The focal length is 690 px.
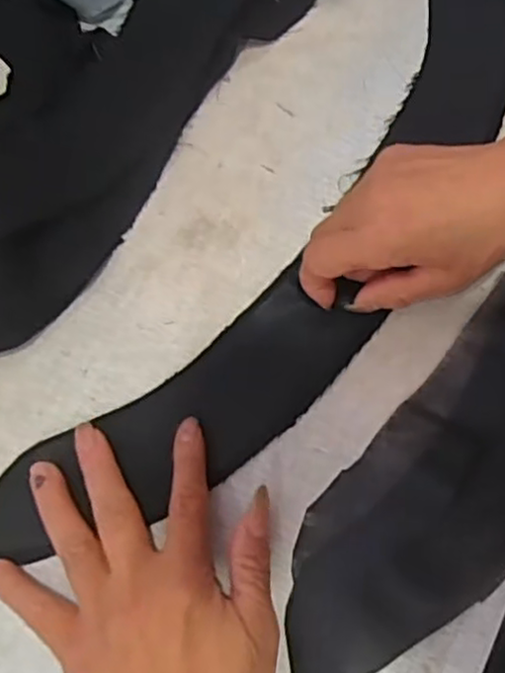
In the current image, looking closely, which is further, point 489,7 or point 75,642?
point 489,7

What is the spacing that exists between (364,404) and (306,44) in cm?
23.9

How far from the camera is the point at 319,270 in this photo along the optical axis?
13.10 inches

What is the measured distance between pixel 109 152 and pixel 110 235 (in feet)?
0.175

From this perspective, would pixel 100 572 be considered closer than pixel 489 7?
Yes

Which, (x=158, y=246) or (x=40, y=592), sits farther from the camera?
(x=158, y=246)

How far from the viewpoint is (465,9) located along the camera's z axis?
0.429 metres

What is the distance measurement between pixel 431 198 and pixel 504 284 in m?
0.078

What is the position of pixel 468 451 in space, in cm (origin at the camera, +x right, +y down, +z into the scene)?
(10.7, 5.5, 32.8)

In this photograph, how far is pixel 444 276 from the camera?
0.329 m

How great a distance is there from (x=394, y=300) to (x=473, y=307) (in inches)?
1.91

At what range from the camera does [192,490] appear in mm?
338

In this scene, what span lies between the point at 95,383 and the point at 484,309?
0.210m

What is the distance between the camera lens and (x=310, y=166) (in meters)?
0.408

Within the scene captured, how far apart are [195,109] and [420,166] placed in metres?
0.166

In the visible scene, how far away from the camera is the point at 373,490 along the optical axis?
337mm

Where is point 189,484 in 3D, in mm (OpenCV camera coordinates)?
(-26, 68, 339)

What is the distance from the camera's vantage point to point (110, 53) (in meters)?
0.440

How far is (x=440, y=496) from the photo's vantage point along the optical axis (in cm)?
32.3

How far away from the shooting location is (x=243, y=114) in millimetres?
424

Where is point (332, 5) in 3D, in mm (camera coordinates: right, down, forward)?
(55, -222, 442)
